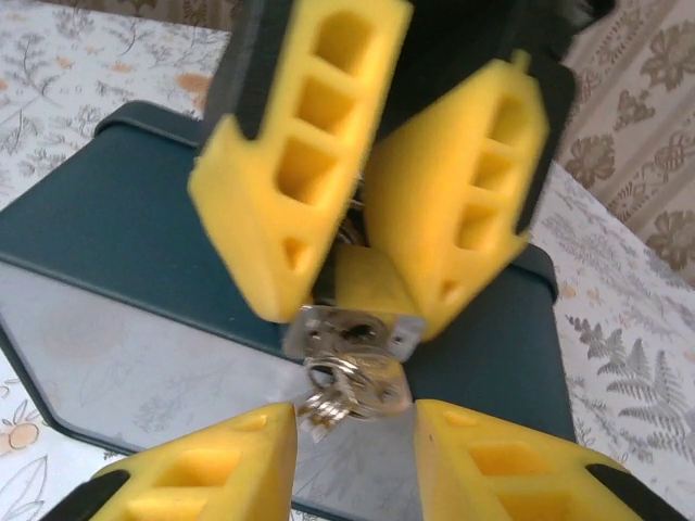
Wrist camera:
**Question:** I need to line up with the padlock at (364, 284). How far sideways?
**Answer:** 0.2 centimeters to the right

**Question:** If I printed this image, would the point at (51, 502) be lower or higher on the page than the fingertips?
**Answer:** lower

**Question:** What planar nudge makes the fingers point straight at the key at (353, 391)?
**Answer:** 0.1 centimeters to the left / 1.3 centimeters up

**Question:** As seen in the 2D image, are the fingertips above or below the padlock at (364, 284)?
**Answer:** below

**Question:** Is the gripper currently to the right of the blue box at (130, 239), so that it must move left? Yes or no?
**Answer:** yes

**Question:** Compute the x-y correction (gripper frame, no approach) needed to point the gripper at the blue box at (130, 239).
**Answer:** 5.8 centimeters to the left / 3.0 centimeters up

